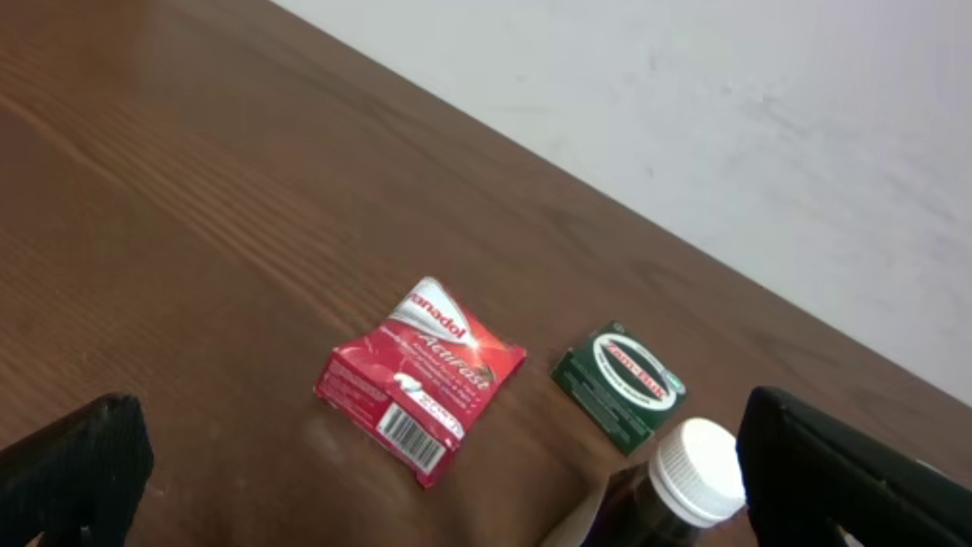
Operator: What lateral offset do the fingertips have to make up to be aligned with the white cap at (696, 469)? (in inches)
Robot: right 3.5 in
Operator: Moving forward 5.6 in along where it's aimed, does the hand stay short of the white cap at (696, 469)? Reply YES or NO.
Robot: NO
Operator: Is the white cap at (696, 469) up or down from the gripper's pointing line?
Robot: down
